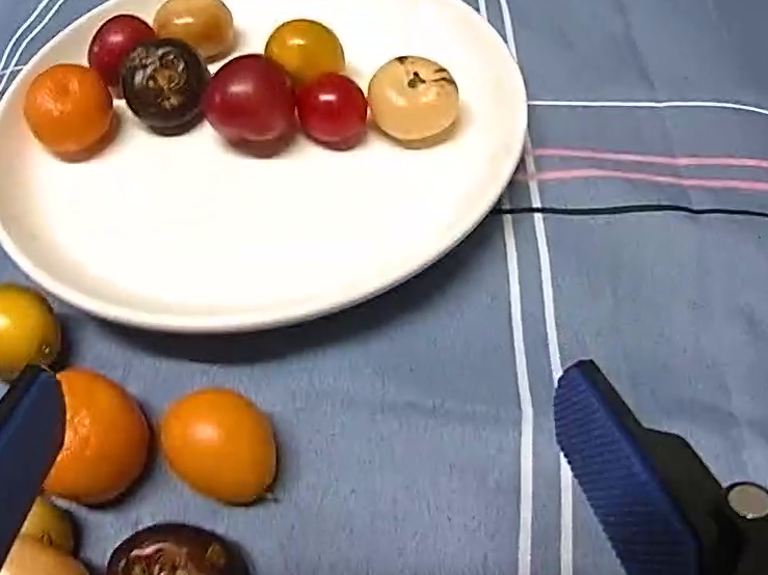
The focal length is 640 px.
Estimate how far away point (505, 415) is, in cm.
20.1
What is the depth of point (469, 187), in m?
0.256
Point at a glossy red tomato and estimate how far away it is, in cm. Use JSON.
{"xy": [330, 104], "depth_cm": 28.3}
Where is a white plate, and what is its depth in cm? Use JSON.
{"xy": [163, 235], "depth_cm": 27.1}
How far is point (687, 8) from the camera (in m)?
0.343
